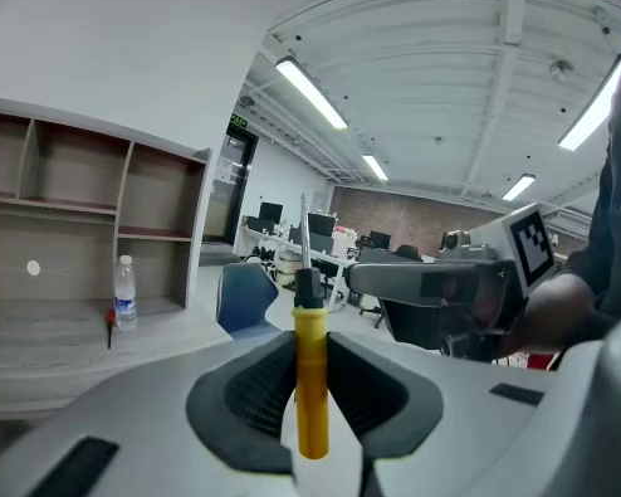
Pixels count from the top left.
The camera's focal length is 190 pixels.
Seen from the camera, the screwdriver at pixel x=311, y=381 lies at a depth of 0.09 meters.
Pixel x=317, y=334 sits 0.10 meters from the camera.
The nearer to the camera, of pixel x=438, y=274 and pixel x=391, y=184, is pixel x=438, y=274.
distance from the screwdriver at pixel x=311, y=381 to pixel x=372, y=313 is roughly 3.13 meters
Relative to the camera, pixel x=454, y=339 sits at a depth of 0.13 meters.
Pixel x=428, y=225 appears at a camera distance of 4.44 meters.
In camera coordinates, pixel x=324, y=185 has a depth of 5.34 meters.
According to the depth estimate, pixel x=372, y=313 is 2.89 meters from the camera.
